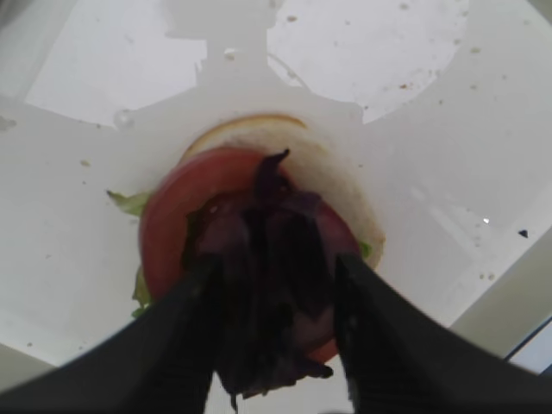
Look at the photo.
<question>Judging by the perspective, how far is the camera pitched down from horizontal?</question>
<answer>Roughly 64°</answer>
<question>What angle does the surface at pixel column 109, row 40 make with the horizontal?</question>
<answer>Roughly 0°</answer>
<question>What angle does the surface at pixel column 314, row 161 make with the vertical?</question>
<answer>Roughly 64°</answer>
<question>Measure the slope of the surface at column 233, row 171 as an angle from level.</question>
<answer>Roughly 25°</answer>
